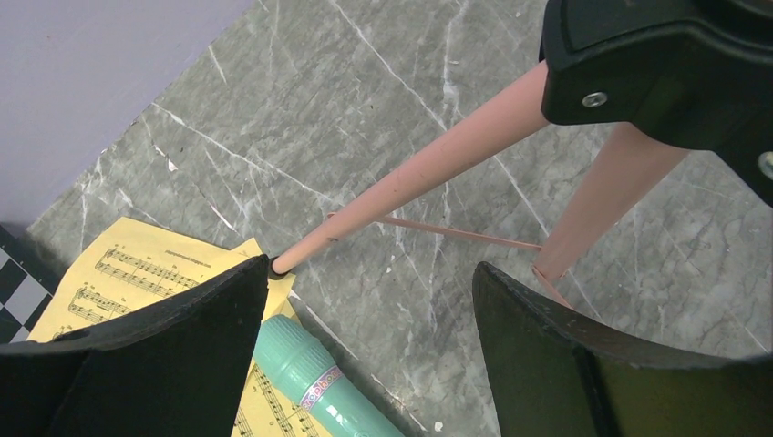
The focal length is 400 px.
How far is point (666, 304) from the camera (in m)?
0.274
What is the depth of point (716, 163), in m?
0.295
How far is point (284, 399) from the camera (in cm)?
30.6
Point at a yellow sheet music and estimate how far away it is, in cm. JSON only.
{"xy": [143, 263], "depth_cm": 35.9}
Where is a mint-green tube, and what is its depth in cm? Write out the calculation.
Position in the image: (293, 360)
Edge pixels: (301, 407), (340, 372)
Apparent size = sqrt((340 - 301)^2 + (407 - 372)^2) = 52 px
Actual size: about 3.5 cm
Distance from the camera = focal length * actual size / apparent size = 400 * 3.5 / 52 = 26.9 cm
